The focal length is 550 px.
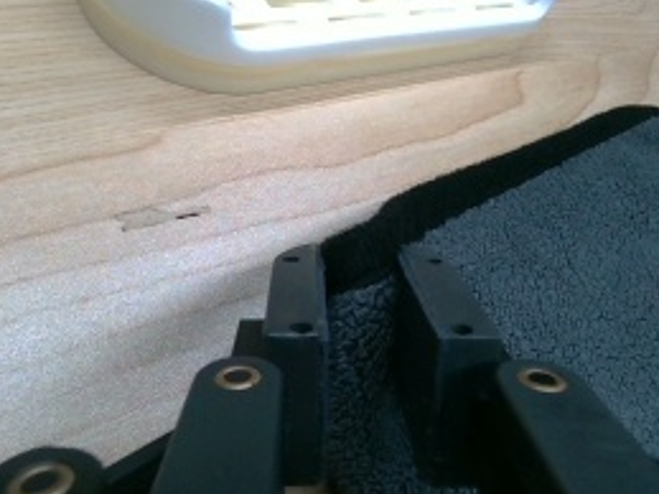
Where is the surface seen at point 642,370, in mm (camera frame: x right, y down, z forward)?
(70, 28, 126)

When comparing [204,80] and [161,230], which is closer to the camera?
[161,230]

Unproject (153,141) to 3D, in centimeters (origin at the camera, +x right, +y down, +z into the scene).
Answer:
(-4.0, -2.4, 12.5)

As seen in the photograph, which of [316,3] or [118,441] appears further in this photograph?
[316,3]

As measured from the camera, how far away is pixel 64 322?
0.10 metres

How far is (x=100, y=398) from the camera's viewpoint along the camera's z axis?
0.09m

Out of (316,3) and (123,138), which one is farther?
(316,3)

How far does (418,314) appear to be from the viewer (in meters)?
0.08

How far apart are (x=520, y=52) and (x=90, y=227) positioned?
172 millimetres

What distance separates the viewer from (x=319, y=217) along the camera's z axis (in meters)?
0.13

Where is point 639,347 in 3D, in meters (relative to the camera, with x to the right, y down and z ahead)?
(0.072, 0.024, 0.131)

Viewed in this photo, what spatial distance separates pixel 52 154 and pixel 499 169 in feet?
0.38

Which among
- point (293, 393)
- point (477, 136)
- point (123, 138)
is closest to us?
point (293, 393)

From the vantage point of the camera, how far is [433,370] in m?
0.08

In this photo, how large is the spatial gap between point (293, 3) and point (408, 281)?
97 millimetres

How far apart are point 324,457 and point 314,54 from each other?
0.10 m

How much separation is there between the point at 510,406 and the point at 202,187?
8.3 cm

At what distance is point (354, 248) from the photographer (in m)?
0.11

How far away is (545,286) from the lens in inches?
5.16

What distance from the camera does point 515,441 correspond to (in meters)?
0.06

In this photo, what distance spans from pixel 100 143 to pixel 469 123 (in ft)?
0.36

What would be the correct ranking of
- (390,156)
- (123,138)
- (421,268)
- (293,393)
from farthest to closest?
(390,156) → (123,138) → (421,268) → (293,393)

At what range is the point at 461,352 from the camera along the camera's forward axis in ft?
0.25
